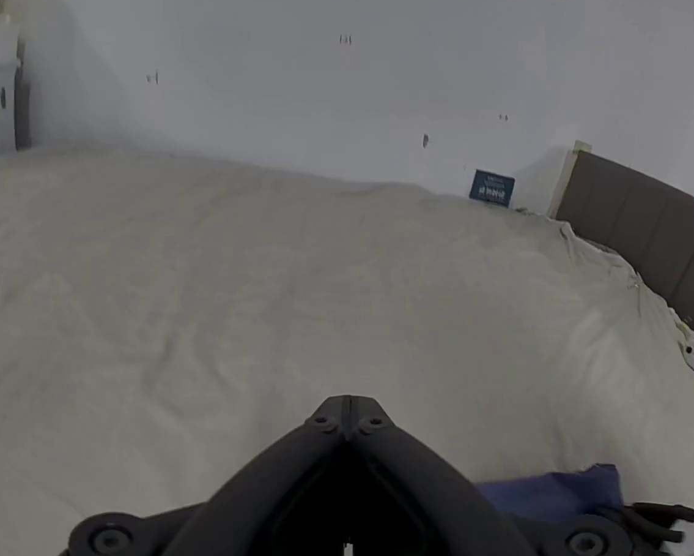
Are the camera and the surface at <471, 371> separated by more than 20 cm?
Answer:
yes
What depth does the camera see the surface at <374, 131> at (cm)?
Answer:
That's 109.3 cm.
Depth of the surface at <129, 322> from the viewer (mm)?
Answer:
356 mm from the camera.
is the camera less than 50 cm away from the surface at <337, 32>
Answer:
no
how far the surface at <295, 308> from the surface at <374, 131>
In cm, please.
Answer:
approx 84.6 cm
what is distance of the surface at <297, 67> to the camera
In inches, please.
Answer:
It's 38.1 in away.
